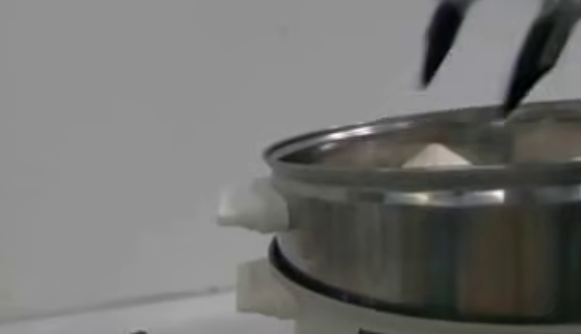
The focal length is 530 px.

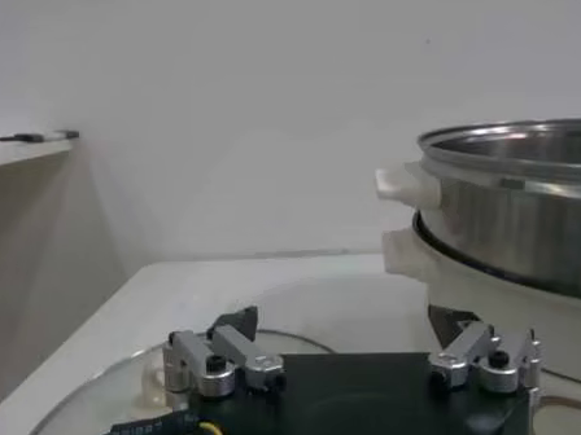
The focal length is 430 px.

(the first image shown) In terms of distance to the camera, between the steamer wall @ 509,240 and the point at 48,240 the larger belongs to the point at 48,240.
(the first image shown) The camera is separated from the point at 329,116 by 689 mm.
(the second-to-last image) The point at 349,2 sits 670 mm from the camera.
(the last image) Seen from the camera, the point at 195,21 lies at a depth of 605 mm.
